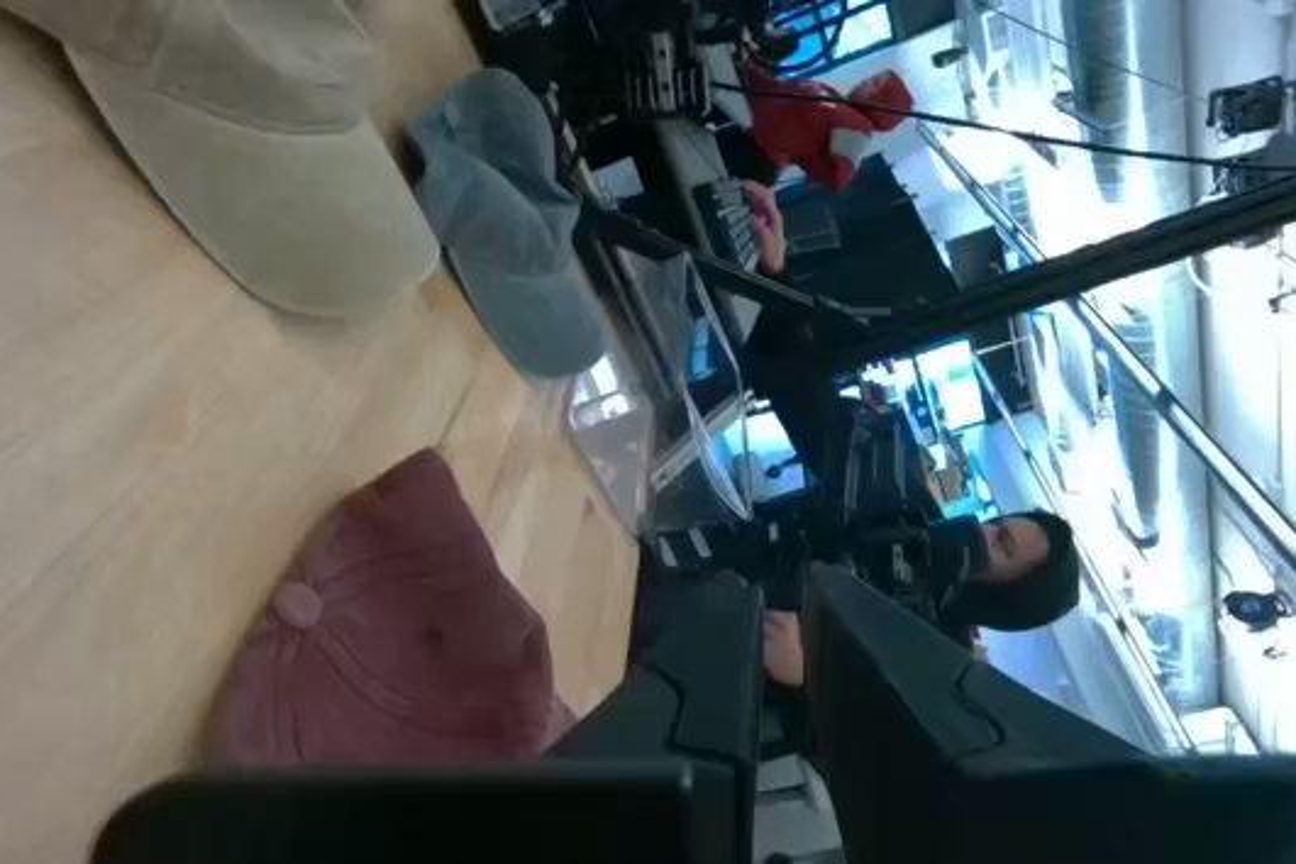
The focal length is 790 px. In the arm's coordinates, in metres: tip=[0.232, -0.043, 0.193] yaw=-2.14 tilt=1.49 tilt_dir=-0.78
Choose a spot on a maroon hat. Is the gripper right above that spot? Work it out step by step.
Maroon hat: at (394, 655)
Going straight down, the gripper lands: left of the image
Error right in the image ≈ 0.107 m
Error up in the image ≈ 0.140 m
Image right, in the arm's axes = (cos(yaw), sin(yaw)) = (cos(-2.14), sin(-2.14)) = (-0.539, -0.842)
Image up, in the arm's axes = (-sin(yaw), cos(yaw)) = (0.842, -0.539)
Move = error right * image right + error up * image up = 0.107 * (-0.539, -0.842) + 0.140 * (0.842, -0.539) = (0.060, -0.166) m
Target = tip + move = (0.232, -0.043) + (0.060, -0.166) = (0.292, -0.209) m
Distance to move = sqrt(0.060^2 + (-0.166)^2) = 0.177 m
Lined up (within 0.02 m)? 0.177 >= 0.02, so no
